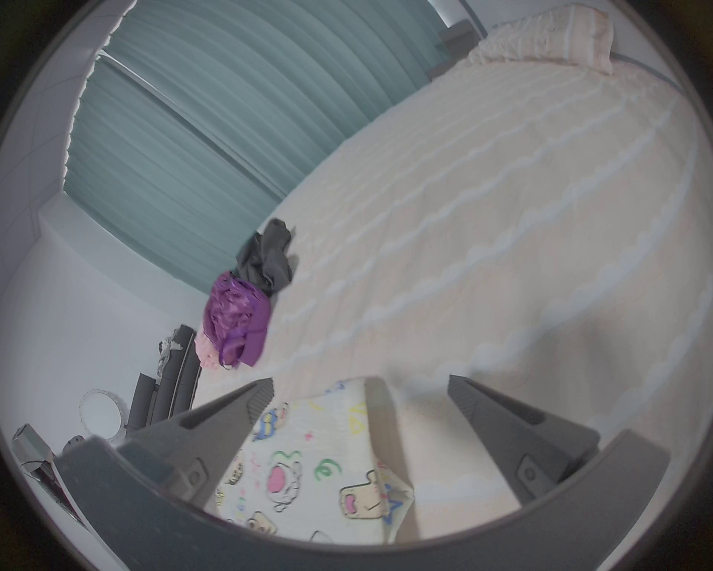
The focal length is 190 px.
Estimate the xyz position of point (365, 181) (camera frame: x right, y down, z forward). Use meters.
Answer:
(0.023, -0.227, 0.388)

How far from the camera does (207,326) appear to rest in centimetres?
43.6

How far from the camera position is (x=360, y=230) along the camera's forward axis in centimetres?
29.5

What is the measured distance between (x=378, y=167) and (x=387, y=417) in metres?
0.445

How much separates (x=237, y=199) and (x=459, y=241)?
5.544ft

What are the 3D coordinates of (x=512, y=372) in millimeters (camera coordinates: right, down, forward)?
(99, 54, 94)

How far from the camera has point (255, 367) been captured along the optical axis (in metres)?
0.307

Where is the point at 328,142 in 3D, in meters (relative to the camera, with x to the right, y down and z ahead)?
(-0.186, -0.985, 1.136)

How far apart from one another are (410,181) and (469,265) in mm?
191

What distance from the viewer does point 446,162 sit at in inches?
9.36

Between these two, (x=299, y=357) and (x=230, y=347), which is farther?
(x=230, y=347)

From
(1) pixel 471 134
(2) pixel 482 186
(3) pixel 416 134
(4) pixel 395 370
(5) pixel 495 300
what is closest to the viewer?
(5) pixel 495 300

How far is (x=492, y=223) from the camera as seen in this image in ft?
0.492

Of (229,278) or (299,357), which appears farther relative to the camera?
(229,278)

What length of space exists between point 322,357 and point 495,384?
0.173m

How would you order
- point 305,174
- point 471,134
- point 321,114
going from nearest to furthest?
point 471,134 < point 321,114 < point 305,174

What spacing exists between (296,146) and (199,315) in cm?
202.3

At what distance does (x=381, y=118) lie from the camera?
0.734m

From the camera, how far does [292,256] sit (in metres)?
0.442

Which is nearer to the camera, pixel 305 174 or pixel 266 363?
pixel 266 363

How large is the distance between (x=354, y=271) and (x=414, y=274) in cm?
9.1

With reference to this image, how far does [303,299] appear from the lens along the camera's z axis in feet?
0.998

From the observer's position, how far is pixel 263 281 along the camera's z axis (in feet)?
1.299
